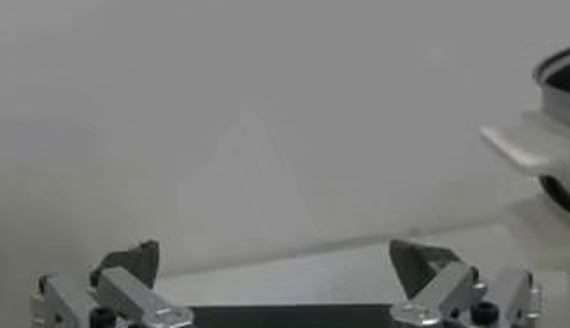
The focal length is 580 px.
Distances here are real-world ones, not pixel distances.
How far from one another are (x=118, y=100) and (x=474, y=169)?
41.7cm

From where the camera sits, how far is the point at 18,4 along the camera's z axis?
2.067ft

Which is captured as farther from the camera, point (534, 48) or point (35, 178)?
point (35, 178)

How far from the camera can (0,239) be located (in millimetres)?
713

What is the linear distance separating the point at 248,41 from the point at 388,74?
16.0 centimetres

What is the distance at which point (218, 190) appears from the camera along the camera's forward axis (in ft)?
2.256

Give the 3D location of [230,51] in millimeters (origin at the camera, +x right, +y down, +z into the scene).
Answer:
(-62, -126, 638)

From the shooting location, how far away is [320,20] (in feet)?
2.052

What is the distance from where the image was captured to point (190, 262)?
2.347ft

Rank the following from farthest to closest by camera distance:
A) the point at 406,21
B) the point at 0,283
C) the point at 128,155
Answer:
the point at 0,283
the point at 128,155
the point at 406,21

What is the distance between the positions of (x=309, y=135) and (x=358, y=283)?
170mm

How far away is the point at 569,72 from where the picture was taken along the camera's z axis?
16.71 inches

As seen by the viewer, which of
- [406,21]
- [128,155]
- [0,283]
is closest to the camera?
[406,21]

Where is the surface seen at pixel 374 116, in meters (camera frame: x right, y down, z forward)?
(0.100, -0.054, 0.656)

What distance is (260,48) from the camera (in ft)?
2.087

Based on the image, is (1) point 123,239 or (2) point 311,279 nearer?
(2) point 311,279

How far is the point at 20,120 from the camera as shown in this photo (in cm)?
66.9

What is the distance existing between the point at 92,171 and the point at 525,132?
1.645 feet

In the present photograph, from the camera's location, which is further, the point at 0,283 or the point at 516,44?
the point at 0,283

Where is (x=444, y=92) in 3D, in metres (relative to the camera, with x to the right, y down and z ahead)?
(0.175, -0.080, 0.646)

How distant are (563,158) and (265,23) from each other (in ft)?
1.267

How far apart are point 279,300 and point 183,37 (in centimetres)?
30.3

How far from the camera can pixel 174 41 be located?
0.637 metres
